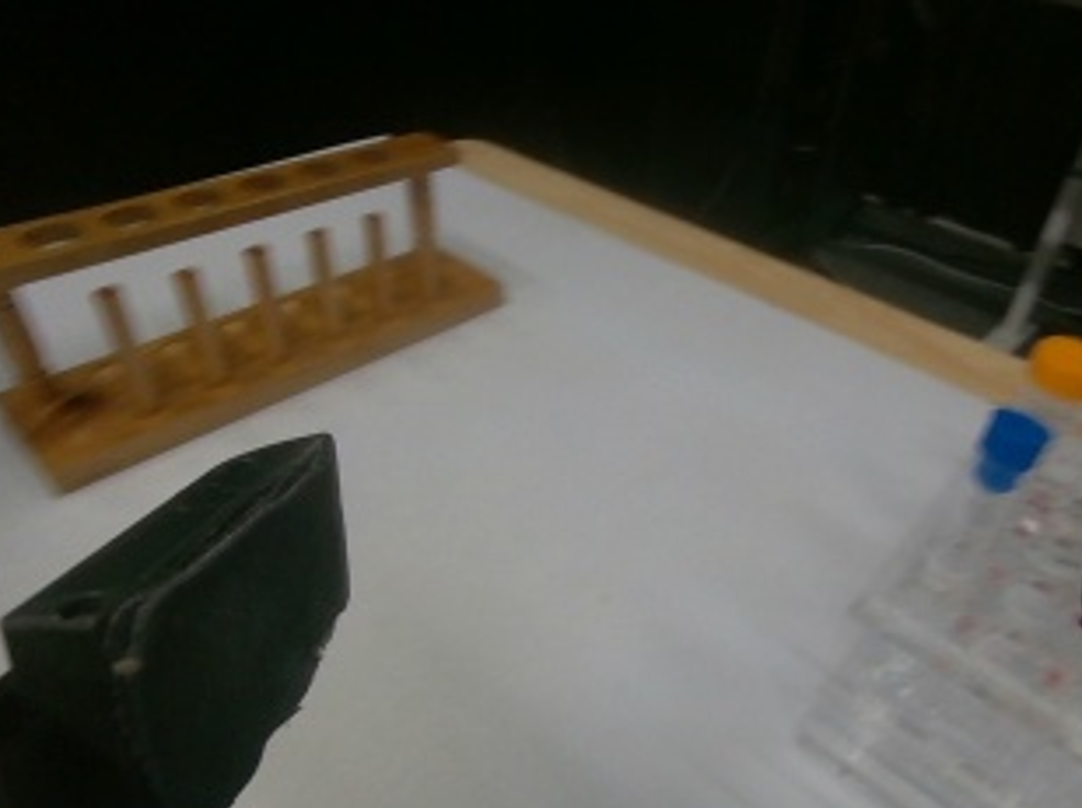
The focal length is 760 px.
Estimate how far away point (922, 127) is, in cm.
194.0
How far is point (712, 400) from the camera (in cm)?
39.8
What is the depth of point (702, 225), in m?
1.677
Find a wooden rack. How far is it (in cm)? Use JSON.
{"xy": [99, 414], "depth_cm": 32.8}
